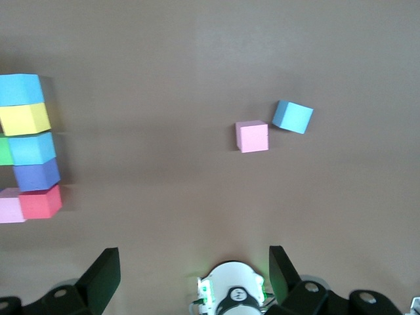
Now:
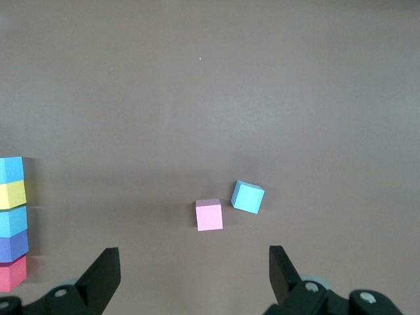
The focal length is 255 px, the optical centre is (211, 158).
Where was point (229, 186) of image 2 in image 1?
[271, 106]
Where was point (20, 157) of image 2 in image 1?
[35, 76]
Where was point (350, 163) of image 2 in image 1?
[399, 81]
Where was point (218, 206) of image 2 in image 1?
[265, 127]
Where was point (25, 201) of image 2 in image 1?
[49, 127]
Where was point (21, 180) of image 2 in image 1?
[42, 103]
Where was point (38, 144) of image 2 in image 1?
[55, 59]
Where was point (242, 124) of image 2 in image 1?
[289, 35]
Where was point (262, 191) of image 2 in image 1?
[311, 110]
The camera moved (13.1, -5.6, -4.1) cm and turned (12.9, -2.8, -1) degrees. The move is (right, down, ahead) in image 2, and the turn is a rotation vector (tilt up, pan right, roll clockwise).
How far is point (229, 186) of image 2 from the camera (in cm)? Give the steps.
In image 1: (271, 106)
Lens distortion: small
Without the rotation = (271, 106) rotated by (-12.9, 2.8, 1) degrees = (283, 165)
Disparity in x = 283 - 229 = 54 px
Pixels from centre = 283 - 211 = 72 px
Depth = (focal length · move right - pixels from centre · move ahead) / disparity = (255 · 13.1 - 72 · (-4.1)) / 54 = (3340.5 - (-295.2)) / 54 = 3635.7 / 54 = 67.3 cm
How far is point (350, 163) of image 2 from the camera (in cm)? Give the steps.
In image 1: (399, 81)
Lens distortion: small
Without the rotation = (399, 81) rotated by (-12.9, 2.8, 1) degrees = (412, 142)
Disparity in x = 412 - 350 = 62 px
Pixels from centre = 412 - 211 = 201 px
Depth = (focal length · move right - pixels from centre · move ahead) / disparity = (255 · 13.1 - 201 · (-4.1)) / 62 = (3340.5 - (-824.1)) / 62 = 4164.6 / 62 = 67.2 cm
